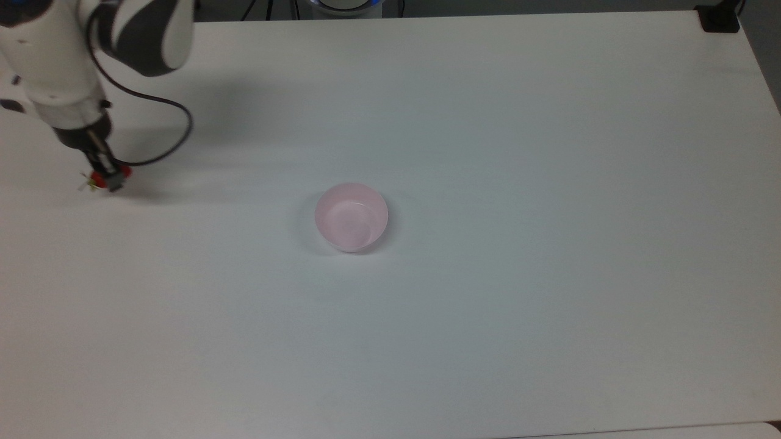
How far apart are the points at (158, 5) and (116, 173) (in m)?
0.265
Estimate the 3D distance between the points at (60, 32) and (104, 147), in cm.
21.2
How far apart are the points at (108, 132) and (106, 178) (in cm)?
6.5
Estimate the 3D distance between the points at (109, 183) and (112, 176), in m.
0.024
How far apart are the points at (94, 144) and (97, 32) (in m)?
0.173
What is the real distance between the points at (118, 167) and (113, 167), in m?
0.007
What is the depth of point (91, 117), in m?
0.702
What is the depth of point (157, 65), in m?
0.658
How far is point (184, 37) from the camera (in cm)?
66.1
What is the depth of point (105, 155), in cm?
77.8
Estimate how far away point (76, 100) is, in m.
0.665
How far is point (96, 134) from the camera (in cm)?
73.9
